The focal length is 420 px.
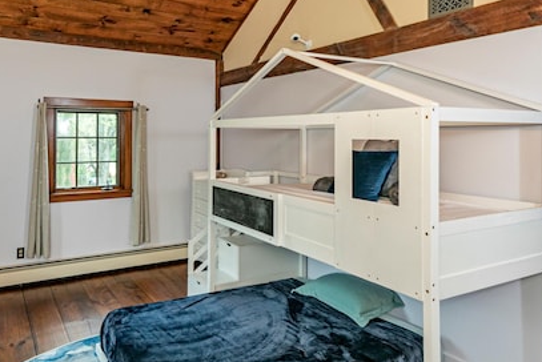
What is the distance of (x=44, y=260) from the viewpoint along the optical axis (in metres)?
4.24

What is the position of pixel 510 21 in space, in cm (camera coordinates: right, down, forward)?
(131, -89, 243)

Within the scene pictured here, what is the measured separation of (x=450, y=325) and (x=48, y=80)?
4162 millimetres

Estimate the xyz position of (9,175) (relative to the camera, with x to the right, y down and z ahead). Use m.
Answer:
(-2.66, -0.06, 3.97)

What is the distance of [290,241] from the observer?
2.57 meters

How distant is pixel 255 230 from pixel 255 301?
46cm

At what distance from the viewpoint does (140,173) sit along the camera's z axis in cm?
467

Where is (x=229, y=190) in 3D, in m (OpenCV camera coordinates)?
(-0.31, 0.07, 3.07)

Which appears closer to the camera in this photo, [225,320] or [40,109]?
[225,320]

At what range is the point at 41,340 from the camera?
3068 millimetres

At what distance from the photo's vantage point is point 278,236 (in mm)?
2637

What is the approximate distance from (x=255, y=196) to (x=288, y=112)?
159 centimetres

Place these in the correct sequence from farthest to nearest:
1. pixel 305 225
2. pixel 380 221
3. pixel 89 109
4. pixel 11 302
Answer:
pixel 89 109
pixel 11 302
pixel 305 225
pixel 380 221

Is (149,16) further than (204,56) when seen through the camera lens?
No

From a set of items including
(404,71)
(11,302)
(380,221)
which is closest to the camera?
(380,221)

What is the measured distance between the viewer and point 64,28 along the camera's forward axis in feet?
13.3

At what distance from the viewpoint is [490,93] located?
246 cm

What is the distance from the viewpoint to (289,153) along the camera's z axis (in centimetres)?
426

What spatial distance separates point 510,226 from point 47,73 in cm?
419

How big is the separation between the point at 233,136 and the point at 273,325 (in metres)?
3.07

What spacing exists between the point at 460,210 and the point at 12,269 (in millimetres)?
4057

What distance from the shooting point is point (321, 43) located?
3.72 meters

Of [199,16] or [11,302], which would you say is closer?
[11,302]
